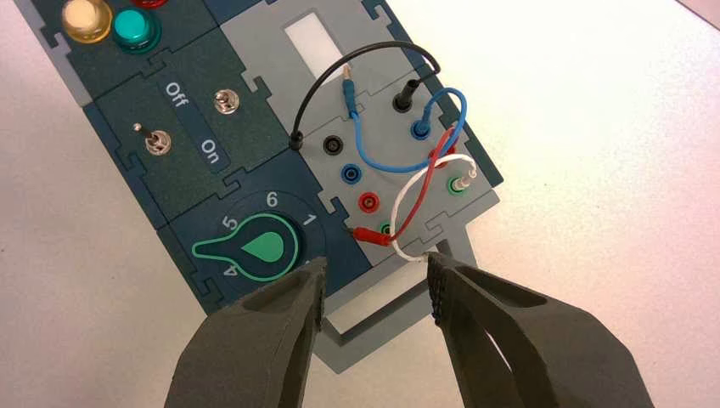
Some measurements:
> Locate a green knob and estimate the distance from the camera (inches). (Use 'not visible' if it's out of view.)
(x=255, y=248), 8.7 inches
